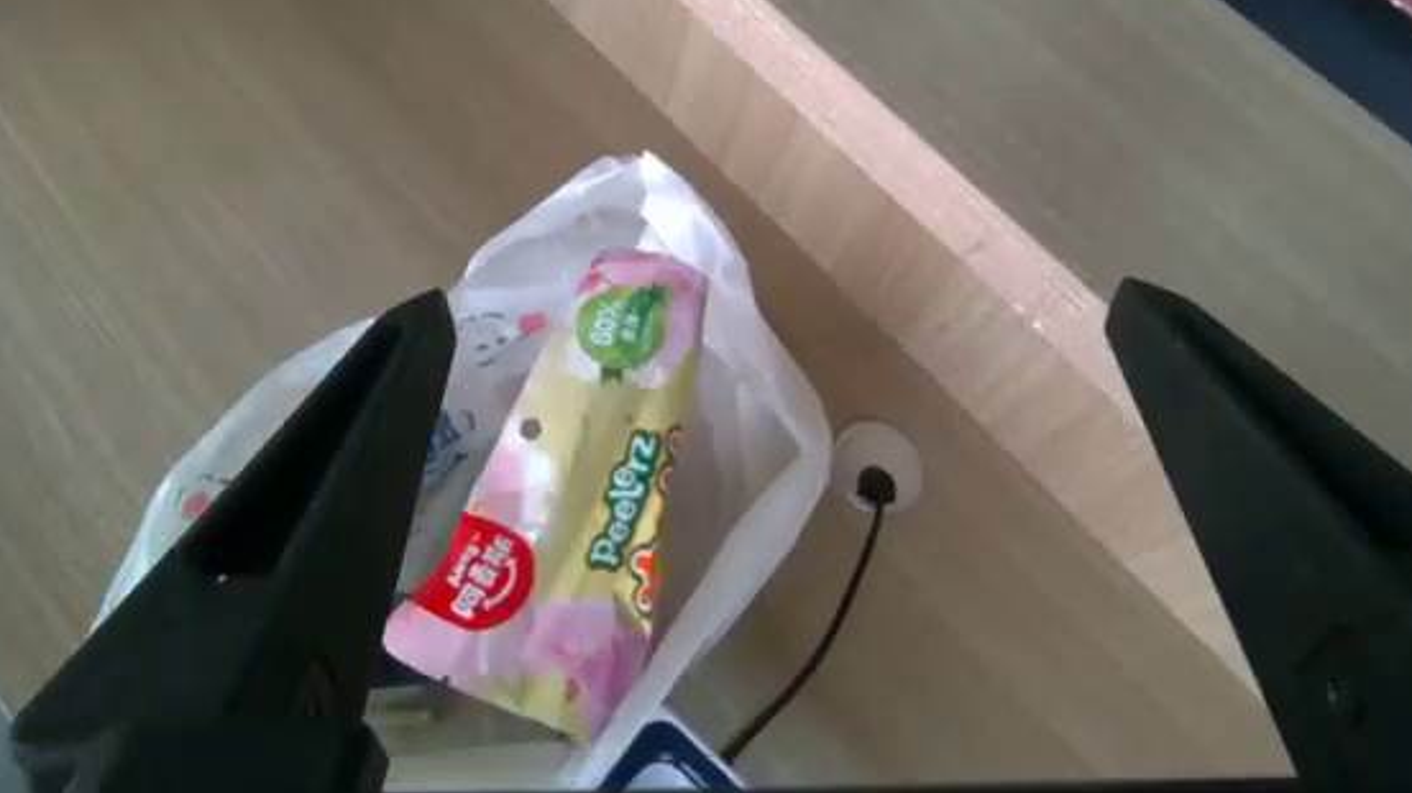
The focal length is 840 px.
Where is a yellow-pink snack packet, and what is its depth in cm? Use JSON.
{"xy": [574, 512], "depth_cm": 28.9}
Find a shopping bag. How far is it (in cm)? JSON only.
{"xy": [535, 282], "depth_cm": 40.5}
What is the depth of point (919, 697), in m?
0.43
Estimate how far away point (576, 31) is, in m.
0.60
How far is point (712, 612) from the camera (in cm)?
36.3
